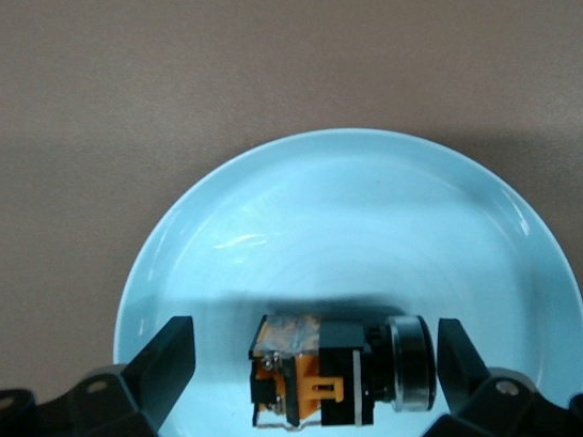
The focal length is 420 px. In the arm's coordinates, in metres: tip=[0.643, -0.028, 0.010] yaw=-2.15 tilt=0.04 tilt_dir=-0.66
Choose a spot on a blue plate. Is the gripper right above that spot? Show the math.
Blue plate: pixel (349, 202)
Where the gripper would land: (315, 341)
Gap right in the image ~ 0.015 m
Gap up in the image ~ 0.054 m
Image right, in the arm's axes = (cos(yaw), sin(yaw)) = (cos(-2.15), sin(-2.15)) = (-0.547, -0.837)
Image up, in the arm's axes = (-sin(yaw), cos(yaw)) = (0.837, -0.547)
Move = gap right * image right + gap up * image up = 0.015 * (-0.547, -0.837) + 0.054 * (0.837, -0.547) = (0.037, -0.042) m
New position = tip + move = (0.643, -0.028) + (0.037, -0.042) = (0.680, -0.070) m
Distance to move = sqrt(0.037**2 + (-0.042)**2) = 0.056 m
Lined up (within 0.02 m)? 0.056 >= 0.02, so no
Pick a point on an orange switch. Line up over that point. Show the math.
Orange switch: pixel (339, 371)
Where the gripper would land: (315, 341)
Gap right in the image ~ 0.010 m
Gap up in the image ~ -0.002 m
Image right, in the arm's axes = (cos(yaw), sin(yaw)) = (cos(-2.15), sin(-2.15)) = (-0.547, -0.837)
Image up, in the arm's axes = (-sin(yaw), cos(yaw)) = (0.837, -0.547)
Move = gap right * image right + gap up * image up = 0.010 * (-0.547, -0.837) + (-0.002) * (0.837, -0.547) = (-0.007, -0.007) m
New position = tip + move = (0.643, -0.028) + (-0.007, -0.007) = (0.636, -0.035) m
Distance to move = sqrt((-0.007)**2 + (-0.007)**2) = 0.010 m
Lined up to begin with (within 0.02 m)? 0.010 < 0.02, so yes
